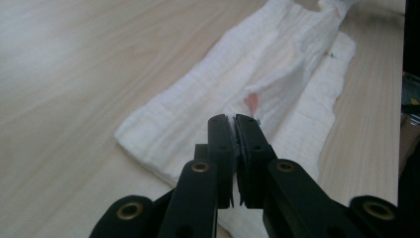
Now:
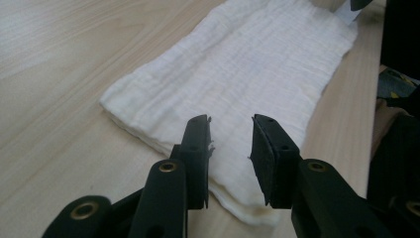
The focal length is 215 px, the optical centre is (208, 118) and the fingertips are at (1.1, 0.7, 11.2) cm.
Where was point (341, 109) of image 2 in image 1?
[362, 134]
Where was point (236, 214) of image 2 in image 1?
out of view
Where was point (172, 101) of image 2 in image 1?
[185, 133]
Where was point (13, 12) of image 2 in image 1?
[35, 45]
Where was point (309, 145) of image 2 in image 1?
[330, 175]
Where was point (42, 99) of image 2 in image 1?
[60, 134]
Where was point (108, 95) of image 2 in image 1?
[122, 130]
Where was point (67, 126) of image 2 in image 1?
[84, 162]
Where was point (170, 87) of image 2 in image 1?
[183, 118]
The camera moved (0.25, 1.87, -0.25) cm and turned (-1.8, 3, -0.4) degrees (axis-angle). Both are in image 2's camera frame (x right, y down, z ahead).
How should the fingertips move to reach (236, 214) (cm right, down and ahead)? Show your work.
Same point in image 1: out of view, so can't triangulate
Depth by eye ≈ 13.2 cm
Right of the camera = (x − centre x) × depth ÷ focal length = (236 − 208) × 13.2 ÷ 215 = 1.7 cm
Down from the camera = (y − centre y) × depth ÷ focal length = (214 − 118) × 13.2 ÷ 215 = 5.9 cm
From the fingertips = (right, down, depth) − fingertips = (1.7, 5.9, 13.2) − (1.1, 0.7, 11.2) = (0.6, 5.2, 2.0) cm
Is that point where the fingertips would close? no
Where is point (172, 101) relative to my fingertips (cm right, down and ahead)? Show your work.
Same point in image 1: (185, 133)
Lens distortion: small
With the camera's turn undone = (185, 133) rotated by (1.8, -3, 0.4) degrees = (174, 126)
Disparity in y = 126 − 101 = 25 px
Pixels from centre = 126 − 118 = 8 px
Depth = (focal length × move down − pixels from centre × move ahead) ÷ disparity = (215 × 1.87 − 8 × (-0.25)) ÷ 25 = (402.05 − (-2)) ÷ 25 = 404.05 ÷ 25 = 16.2 cm
Right of the camera = (x − centre x) × depth ÷ focal length = (172 − 208) × 16.2 ÷ 215 = -2.7 cm
Down from the camera = (y − centre y) × depth ÷ focal length = (101 − 118) × 16.2 ÷ 215 = -1.3 cm
From the fingertips = (right, down, depth) − fingertips = (-2.7, -1.3, 16.2) − (1.1, 0.7, 11.2) = (-3.8, -2.0, 5.0) cm
Is that point where the fingertips would close? no
